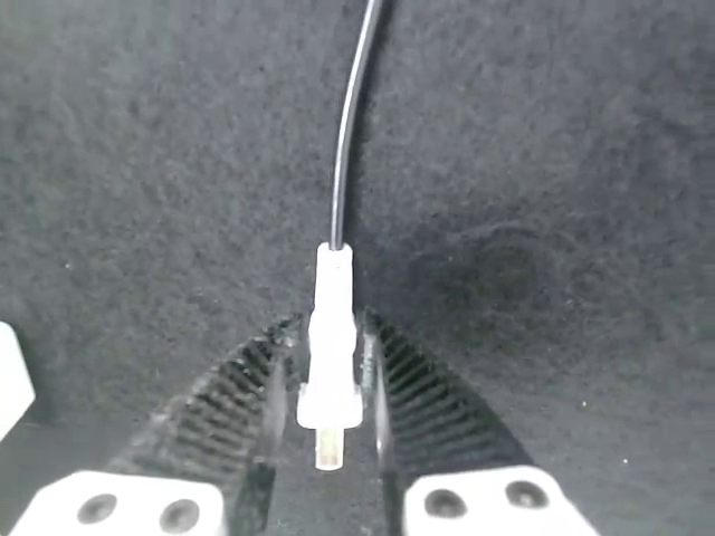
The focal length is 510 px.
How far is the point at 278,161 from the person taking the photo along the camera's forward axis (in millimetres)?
104

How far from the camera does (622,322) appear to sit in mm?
122

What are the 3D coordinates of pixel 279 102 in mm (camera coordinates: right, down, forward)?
(-14, -31, 98)

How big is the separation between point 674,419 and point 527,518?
0.091 meters

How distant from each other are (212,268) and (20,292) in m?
0.049

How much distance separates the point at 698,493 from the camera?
15.4 centimetres

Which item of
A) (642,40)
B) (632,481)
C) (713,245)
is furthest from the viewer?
(632,481)

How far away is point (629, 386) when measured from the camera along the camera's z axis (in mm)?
133

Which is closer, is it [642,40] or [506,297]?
[642,40]

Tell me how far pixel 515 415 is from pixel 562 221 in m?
0.060

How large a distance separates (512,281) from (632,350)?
0.038 meters

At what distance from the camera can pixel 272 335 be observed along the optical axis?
0.384 ft

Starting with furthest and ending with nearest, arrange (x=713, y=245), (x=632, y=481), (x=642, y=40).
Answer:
(x=632, y=481) > (x=713, y=245) > (x=642, y=40)

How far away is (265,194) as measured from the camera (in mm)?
108

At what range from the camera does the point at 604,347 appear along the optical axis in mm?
126

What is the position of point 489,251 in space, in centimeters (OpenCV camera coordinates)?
(3.1, -0.2, 11.3)

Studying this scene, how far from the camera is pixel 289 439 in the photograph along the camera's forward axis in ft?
0.488

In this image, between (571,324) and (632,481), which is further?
(632,481)

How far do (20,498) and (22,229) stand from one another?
0.360ft

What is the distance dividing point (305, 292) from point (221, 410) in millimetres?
36

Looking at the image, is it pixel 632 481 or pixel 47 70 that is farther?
pixel 632 481

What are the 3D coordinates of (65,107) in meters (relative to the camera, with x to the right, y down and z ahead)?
(-0.056, -0.030, 0.100)

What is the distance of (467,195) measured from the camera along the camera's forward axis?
107 millimetres
